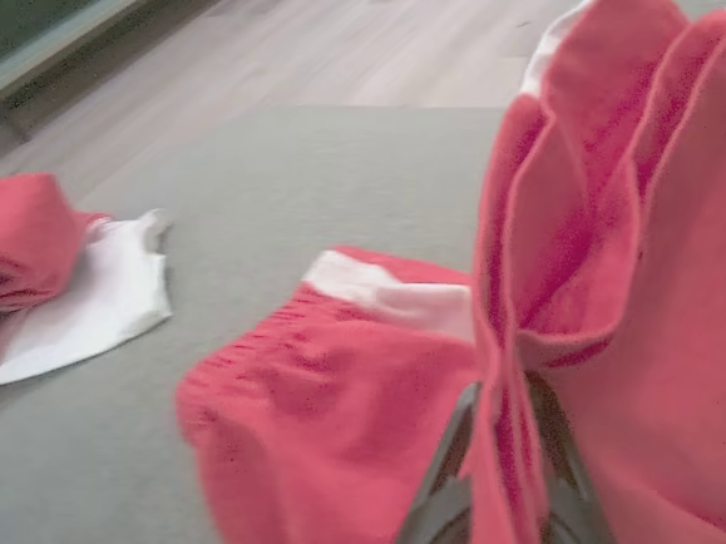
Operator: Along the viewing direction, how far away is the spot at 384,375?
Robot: About 7.5 in.
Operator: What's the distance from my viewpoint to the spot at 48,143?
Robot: About 78.1 in.
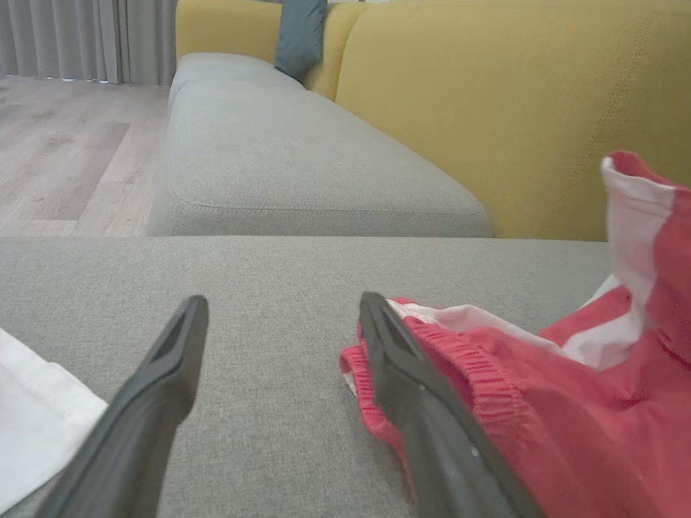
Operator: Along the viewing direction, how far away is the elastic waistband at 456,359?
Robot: About 7.0 in.
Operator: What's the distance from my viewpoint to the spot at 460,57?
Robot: About 34.2 in.
